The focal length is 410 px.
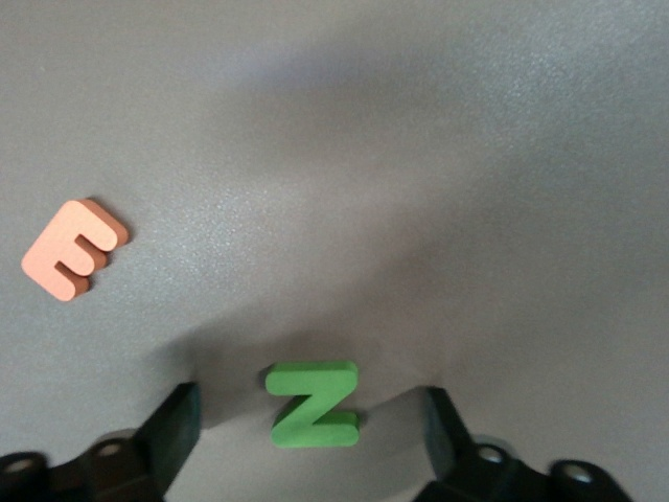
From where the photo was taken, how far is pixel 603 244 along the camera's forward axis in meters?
0.137

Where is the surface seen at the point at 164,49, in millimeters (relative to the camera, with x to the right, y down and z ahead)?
(-55, -65, 126)

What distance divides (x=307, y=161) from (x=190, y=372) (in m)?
0.086

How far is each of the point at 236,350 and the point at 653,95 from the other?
0.162m

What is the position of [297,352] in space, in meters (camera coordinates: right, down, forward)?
(-0.014, 0.035, 0.145)

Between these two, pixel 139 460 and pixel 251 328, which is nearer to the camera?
pixel 139 460

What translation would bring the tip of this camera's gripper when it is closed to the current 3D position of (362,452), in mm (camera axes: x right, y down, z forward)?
(20, 12, -12)

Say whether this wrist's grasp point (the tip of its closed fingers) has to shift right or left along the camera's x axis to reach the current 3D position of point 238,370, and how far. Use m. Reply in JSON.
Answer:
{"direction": "left", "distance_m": 0.026}

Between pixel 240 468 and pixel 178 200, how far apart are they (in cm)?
10.3

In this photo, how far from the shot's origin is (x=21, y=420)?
0.494 feet

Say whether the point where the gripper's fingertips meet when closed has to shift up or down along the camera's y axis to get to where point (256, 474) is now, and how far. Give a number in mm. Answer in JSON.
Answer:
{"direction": "down", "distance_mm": 22}

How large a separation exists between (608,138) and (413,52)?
70 mm

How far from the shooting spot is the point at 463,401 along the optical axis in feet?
0.487

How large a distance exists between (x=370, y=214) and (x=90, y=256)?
0.093 metres

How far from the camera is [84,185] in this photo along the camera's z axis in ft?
0.441

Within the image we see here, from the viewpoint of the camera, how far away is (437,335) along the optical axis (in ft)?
0.471

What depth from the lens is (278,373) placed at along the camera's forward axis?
0.139 meters

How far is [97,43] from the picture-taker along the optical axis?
4.97 inches

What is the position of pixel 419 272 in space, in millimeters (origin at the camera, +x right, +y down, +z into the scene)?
(28, 6, 139)

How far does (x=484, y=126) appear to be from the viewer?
0.428ft

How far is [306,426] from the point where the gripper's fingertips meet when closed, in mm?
22

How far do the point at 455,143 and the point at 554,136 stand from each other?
1.28 inches

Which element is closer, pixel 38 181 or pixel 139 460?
pixel 139 460

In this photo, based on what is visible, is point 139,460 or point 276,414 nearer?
point 139,460

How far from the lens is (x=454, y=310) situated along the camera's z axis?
0.465 feet
